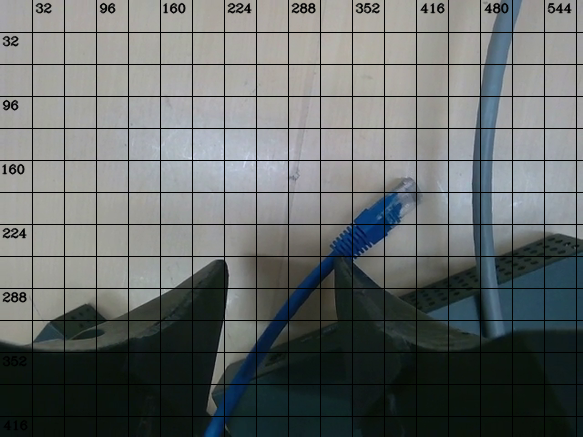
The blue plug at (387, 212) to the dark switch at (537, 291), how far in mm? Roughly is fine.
61 millimetres
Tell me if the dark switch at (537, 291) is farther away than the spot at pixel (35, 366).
Yes
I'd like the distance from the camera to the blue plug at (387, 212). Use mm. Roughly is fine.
145 millimetres
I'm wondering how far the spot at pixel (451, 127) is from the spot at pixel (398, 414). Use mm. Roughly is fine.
125 millimetres
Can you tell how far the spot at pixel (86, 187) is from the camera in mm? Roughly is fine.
174 millimetres
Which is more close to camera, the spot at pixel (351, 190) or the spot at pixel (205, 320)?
The spot at pixel (205, 320)
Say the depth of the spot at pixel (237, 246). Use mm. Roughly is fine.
168 millimetres
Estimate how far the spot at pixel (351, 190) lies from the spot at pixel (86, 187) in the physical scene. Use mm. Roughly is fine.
127 millimetres
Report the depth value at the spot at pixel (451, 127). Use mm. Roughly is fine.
152 millimetres
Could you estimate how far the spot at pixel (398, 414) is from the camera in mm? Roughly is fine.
64 millimetres
